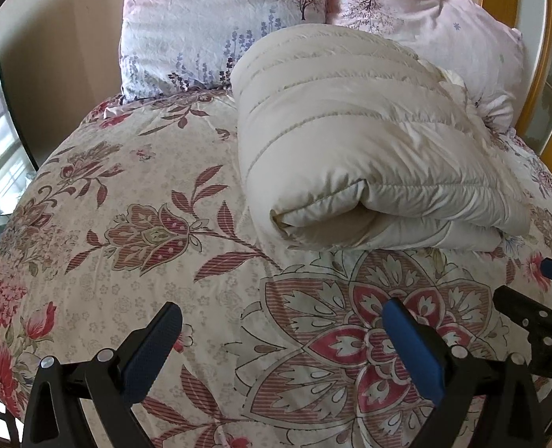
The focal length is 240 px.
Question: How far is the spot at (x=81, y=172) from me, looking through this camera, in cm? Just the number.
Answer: 23.9

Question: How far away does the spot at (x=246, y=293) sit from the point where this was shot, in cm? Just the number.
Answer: 14.4

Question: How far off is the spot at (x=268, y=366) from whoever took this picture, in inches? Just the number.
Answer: 4.5

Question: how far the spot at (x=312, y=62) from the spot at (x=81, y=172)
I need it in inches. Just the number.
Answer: 11.8

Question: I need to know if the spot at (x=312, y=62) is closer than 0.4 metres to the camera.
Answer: Yep

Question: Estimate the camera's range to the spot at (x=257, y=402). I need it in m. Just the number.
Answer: 0.102

